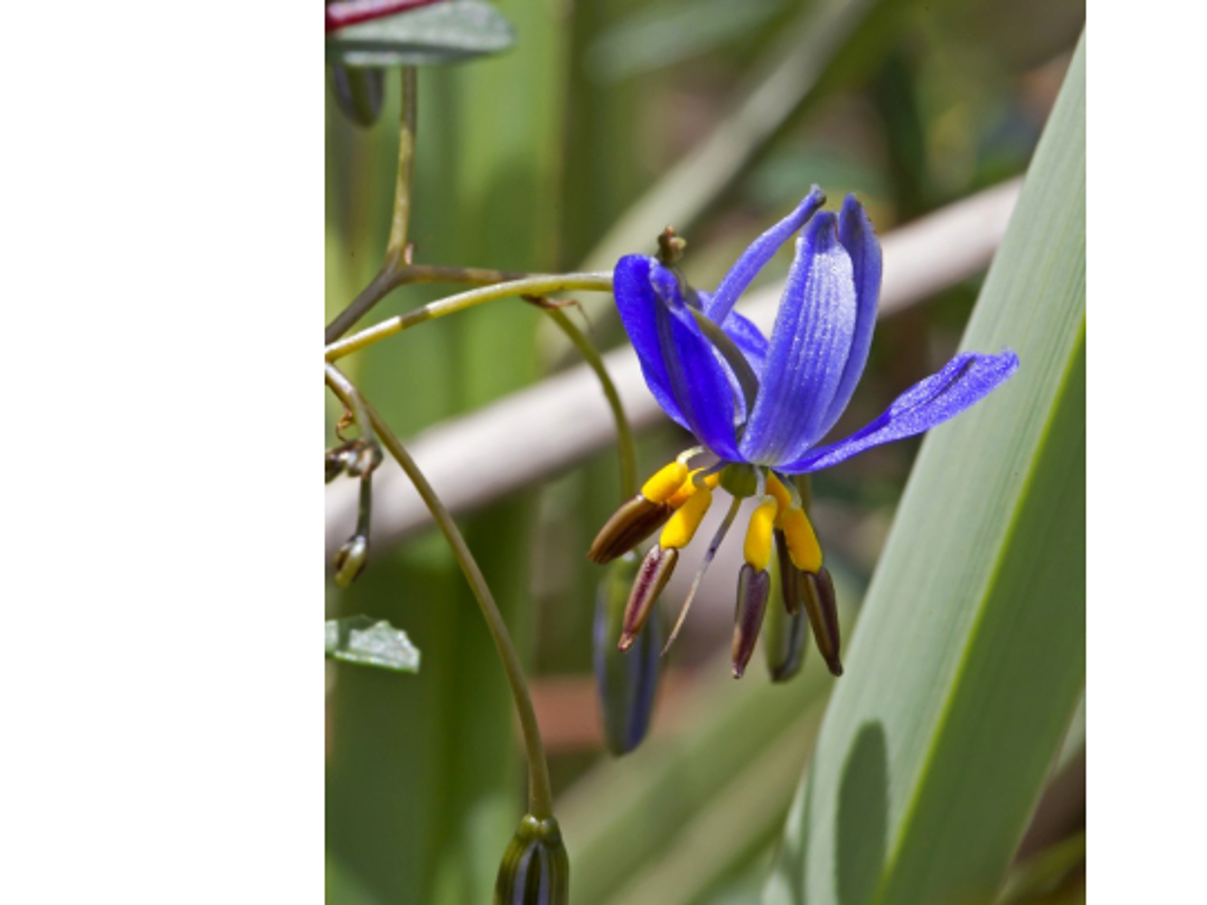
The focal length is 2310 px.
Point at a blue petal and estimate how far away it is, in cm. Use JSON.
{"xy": [805, 348], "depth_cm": 8.9}
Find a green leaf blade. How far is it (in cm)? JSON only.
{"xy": [939, 670], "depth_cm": 10.4}
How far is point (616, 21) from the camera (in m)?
0.124
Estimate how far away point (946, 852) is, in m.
0.105
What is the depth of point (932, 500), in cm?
10.4
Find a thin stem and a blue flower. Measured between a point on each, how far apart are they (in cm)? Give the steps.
Thin stem: at (475, 588), depth ≈ 9.2 cm
Blue flower: at (766, 406), depth ≈ 9.0 cm
Gap across the image ≈ 1.4 cm
Depth gap = 9.2 - 9.0 = 0.2 cm
Distance = sqrt(gap across the image^2 + depth gap^2) = sqrt(1.4^2 + 0.2^2) = 1.4 cm
